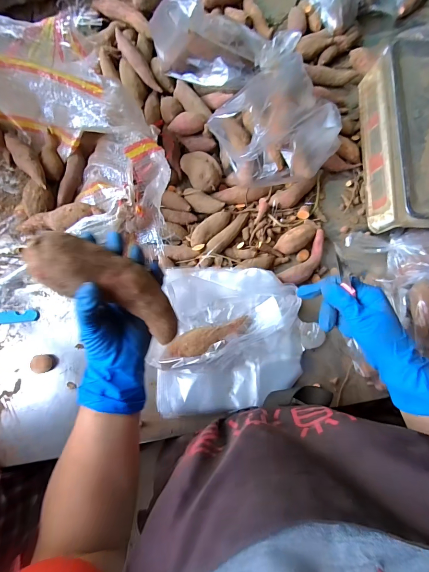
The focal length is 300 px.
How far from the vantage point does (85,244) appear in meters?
0.278

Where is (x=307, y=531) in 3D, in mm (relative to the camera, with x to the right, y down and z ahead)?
(54, 142, 173)

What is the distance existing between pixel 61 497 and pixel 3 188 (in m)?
0.549

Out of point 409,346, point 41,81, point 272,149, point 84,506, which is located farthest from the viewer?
point 272,149

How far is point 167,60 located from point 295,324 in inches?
20.51

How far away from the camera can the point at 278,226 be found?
0.543 metres

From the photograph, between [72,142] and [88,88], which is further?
[72,142]

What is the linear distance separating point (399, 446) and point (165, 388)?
33.6cm

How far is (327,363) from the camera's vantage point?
513mm

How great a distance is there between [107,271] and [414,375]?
0.318m

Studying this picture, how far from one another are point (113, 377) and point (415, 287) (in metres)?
0.460

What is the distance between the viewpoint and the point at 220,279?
48.8cm

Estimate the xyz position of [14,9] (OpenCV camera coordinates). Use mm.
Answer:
(-431, -595, 645)

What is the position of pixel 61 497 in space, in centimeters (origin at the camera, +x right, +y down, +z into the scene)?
(-14.4, 19.9, 28.1)

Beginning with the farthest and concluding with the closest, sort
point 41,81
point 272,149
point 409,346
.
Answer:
1. point 272,149
2. point 41,81
3. point 409,346

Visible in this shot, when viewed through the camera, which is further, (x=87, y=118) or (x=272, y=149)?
(x=272, y=149)

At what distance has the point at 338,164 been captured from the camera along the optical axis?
57.1 centimetres

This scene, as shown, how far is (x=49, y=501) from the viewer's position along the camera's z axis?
0.944ft

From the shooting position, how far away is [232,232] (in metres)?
0.529

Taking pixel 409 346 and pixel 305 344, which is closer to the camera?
pixel 409 346

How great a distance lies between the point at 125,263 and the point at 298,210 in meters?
0.380

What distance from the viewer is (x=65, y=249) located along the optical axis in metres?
0.264

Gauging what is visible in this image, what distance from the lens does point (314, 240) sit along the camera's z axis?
53.5 centimetres
